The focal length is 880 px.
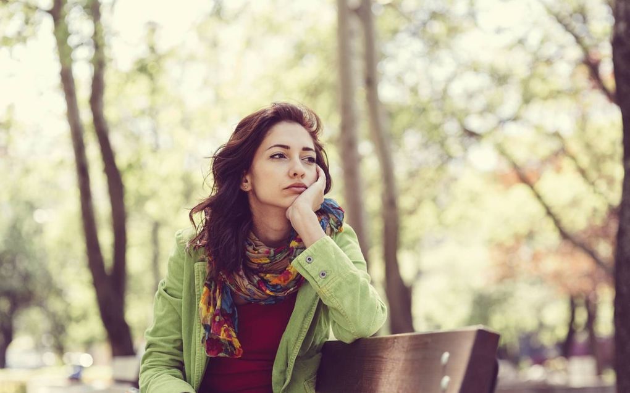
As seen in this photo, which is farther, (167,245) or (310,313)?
(167,245)

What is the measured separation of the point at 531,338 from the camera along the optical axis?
71.2 meters

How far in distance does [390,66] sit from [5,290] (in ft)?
74.3

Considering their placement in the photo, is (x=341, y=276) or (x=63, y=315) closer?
(x=341, y=276)

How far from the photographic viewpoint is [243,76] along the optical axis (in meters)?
18.1

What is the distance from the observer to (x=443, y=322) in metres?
48.0

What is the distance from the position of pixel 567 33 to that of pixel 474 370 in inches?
606

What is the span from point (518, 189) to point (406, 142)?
6.49 metres

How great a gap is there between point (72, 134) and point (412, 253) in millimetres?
18691

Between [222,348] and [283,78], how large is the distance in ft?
48.5

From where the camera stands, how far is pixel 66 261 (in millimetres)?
36531

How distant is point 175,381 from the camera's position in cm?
301

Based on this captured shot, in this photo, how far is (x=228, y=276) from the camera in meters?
3.10

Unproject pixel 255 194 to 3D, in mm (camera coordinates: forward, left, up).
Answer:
(3275, 223, 9)

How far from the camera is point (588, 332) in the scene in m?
33.0

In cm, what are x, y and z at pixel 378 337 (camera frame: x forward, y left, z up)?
(271, -20, -44)

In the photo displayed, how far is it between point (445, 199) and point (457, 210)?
1213mm

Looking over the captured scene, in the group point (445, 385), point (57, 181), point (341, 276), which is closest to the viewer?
point (445, 385)

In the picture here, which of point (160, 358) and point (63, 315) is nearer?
point (160, 358)

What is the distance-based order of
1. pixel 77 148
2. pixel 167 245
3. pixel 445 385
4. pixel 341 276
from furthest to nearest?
pixel 167 245 > pixel 77 148 > pixel 341 276 > pixel 445 385

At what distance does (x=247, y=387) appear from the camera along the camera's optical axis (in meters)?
3.13

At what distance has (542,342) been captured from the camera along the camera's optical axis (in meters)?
59.2

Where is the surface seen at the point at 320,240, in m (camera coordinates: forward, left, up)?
(2.82, -0.02, -0.14)
